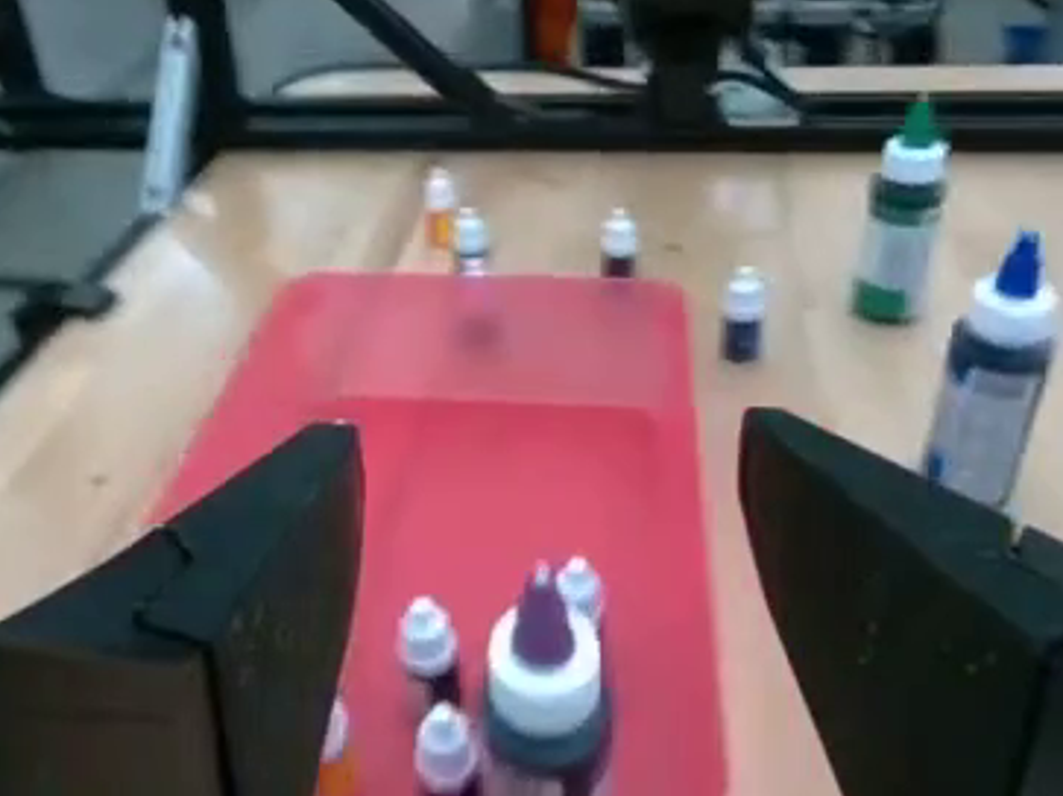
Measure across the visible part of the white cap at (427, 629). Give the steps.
Physical span ~ 2.5 cm
Opposite edges: (427, 598), (427, 674)
Apparent span = 674 - 598 = 76 px
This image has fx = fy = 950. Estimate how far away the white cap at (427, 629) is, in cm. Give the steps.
Distance = focal length * physical span / apparent span = 950 * 2.5 / 76 = 31.2 cm
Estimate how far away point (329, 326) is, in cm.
46.1
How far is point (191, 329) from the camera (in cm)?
53.9
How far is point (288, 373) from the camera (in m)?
0.437
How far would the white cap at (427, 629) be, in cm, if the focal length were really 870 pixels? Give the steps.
Distance = focal length * physical span / apparent span = 870 * 2.5 / 76 = 28.6 cm
